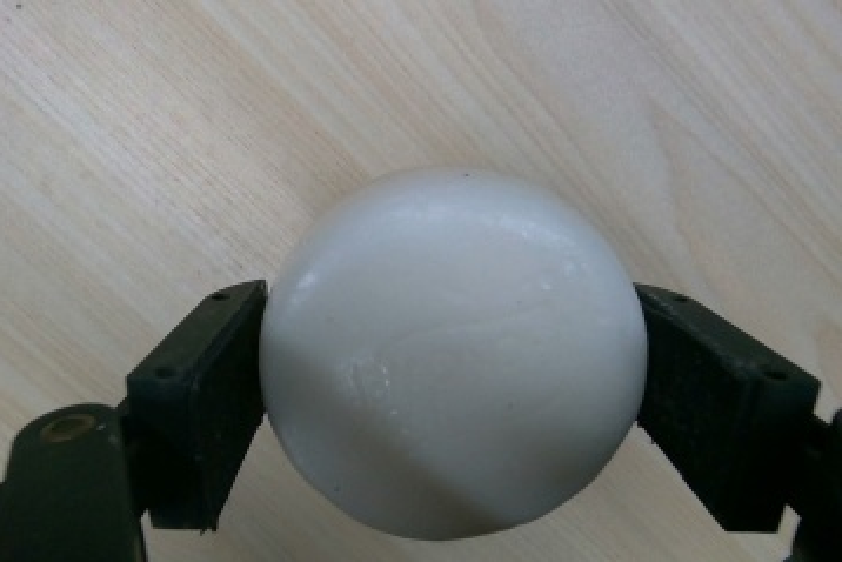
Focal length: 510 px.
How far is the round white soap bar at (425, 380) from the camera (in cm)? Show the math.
True size ≈ 5.7 cm
Opposite edges: (317, 489), (585, 221)
Size in the image = √((585 - 317)² + (489 - 221)²) = 379 px
Depth = focal length · true size / size in the image = 510 · 5.7 / 379 = 7.7 cm
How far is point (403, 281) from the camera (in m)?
0.070
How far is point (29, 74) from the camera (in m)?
0.145
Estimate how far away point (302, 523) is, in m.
0.174
